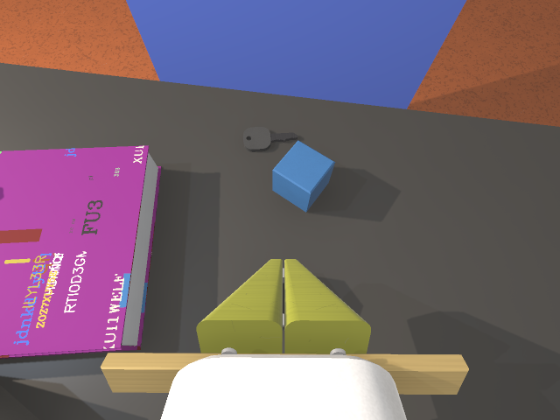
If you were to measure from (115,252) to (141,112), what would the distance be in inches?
5.17

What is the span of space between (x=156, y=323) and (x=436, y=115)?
0.264 metres

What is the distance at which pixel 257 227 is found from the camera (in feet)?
0.704

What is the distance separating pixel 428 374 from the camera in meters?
0.099

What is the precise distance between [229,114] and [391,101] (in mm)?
558

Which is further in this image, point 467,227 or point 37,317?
point 467,227

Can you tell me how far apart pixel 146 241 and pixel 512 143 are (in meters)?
0.288

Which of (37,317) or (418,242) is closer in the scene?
(37,317)

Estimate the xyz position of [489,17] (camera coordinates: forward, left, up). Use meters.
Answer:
(1.439, -0.977, 0.900)

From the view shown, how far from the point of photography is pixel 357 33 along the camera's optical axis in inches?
22.31

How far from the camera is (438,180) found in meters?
0.233

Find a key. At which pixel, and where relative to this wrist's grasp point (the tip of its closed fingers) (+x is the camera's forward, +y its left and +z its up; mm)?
[263, 138], offset (90, 14, 85)

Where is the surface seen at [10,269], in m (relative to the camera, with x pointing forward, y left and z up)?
(0.173, 0.151, -0.034)

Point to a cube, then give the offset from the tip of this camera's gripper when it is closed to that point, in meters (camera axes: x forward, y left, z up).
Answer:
(302, 175), offset (0.047, -0.013, 0.051)

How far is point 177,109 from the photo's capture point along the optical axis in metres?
0.257

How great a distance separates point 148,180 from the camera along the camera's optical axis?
8.30 inches

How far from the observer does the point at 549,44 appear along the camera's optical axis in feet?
4.492

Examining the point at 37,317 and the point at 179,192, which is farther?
the point at 179,192

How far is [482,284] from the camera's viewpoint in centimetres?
20.1
